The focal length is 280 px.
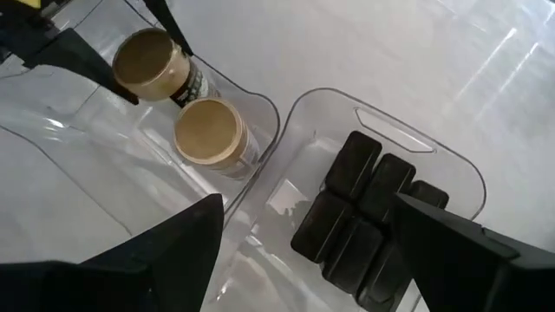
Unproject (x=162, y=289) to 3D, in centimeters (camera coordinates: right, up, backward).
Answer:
(-2.7, -3.0, -6.3)

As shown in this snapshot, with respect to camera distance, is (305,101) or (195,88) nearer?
(195,88)

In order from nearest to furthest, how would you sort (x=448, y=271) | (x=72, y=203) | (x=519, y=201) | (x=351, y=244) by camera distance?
(x=448, y=271)
(x=351, y=244)
(x=519, y=201)
(x=72, y=203)

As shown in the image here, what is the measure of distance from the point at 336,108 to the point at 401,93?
0.083 metres

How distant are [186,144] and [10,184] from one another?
317 mm

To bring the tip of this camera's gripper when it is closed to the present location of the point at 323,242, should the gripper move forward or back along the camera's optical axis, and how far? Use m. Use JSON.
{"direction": "forward", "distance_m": 0.130}

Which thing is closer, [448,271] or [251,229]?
[448,271]

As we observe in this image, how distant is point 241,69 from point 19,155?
0.320m

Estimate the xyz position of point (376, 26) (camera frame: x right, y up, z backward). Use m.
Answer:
(0.125, 0.171, -0.365)

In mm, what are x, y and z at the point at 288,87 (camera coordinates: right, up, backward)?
(9, 89, -359)

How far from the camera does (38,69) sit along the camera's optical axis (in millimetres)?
398

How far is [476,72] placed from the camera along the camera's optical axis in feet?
1.123

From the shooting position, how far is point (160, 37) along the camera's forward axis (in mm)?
212

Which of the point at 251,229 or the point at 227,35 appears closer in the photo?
the point at 251,229

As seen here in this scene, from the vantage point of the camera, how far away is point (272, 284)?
0.316m

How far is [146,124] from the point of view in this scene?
36.6 cm

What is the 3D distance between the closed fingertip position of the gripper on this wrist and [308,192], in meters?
0.224

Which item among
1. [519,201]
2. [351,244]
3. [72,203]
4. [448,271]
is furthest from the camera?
[72,203]

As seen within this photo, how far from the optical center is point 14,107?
38.8 centimetres

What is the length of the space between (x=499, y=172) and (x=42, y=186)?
56.3 cm

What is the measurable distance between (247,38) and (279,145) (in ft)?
0.507

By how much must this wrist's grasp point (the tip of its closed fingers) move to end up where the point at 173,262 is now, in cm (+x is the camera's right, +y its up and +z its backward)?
(-3.7, -0.7, 4.1)

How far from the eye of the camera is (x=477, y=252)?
0.210ft

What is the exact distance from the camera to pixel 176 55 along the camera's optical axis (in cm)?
21.1

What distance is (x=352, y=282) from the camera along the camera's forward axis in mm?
230

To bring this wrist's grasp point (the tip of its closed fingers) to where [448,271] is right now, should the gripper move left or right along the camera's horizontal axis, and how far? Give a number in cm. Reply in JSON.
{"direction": "right", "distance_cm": 3.4}

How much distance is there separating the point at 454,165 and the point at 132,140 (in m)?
0.398
